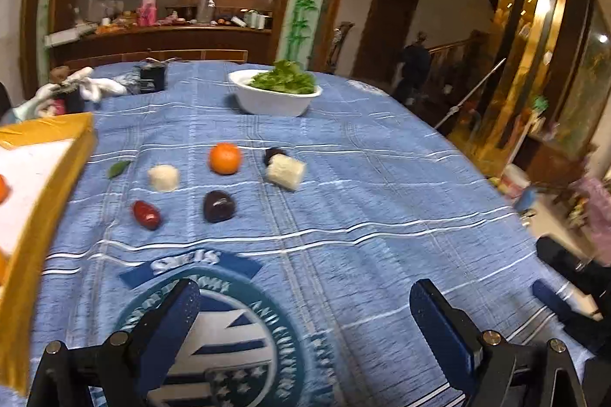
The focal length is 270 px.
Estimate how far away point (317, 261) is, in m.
0.20
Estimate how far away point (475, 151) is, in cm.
186.4
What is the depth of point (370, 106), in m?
0.55
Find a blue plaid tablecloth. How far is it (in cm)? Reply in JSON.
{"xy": [393, 217], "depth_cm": 26.6}
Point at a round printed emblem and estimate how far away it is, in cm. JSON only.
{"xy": [220, 364], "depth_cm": 12.6}
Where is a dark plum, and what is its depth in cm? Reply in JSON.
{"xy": [219, 206], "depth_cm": 20.5}
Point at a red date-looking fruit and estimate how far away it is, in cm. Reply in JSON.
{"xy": [146, 215], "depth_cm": 18.2}
